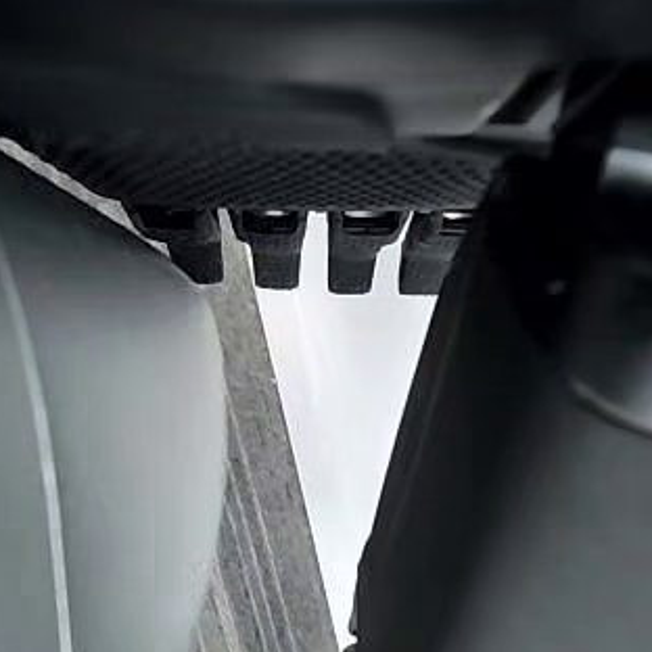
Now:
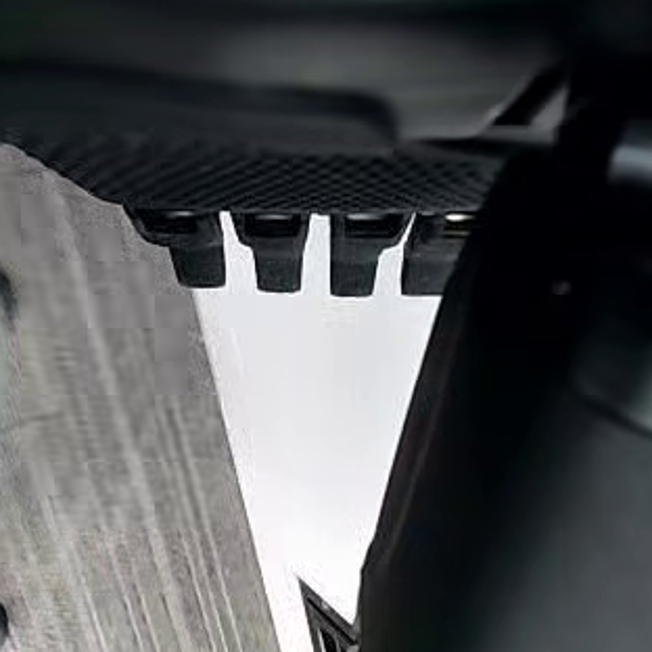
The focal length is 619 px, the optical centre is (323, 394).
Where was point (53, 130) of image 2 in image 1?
on the gripper
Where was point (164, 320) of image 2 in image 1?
[235, 366]
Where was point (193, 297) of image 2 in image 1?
[267, 340]
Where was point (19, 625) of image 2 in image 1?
out of view
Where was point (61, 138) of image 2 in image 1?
on the gripper
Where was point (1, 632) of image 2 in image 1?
out of view
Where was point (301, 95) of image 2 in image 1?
on the gripper
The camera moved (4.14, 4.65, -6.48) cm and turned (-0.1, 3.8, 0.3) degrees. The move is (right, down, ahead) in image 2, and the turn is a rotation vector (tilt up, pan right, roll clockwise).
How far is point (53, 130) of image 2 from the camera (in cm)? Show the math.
Same point in image 1: it moves with the camera, so can't triangulate
Depth: about 6.4 cm
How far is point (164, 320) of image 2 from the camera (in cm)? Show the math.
Same point in image 1: (235, 366)
Lens distortion: small
With the camera's turn undone = (235, 366) rotated by (0.1, -3.8, -0.3) degrees = (192, 365)
Shift in y = 365 - 320 = 45 px
Pixels from centre = 365 - 394 = -29 px
Depth = (focal length * move down - pixels from centre * move ahead) / shift = (619 * 4.65 - (-29) * (-6.48)) / 45 = (2878.35 - 187.92) / 45 = 2690.43 / 45 = 59.8 cm
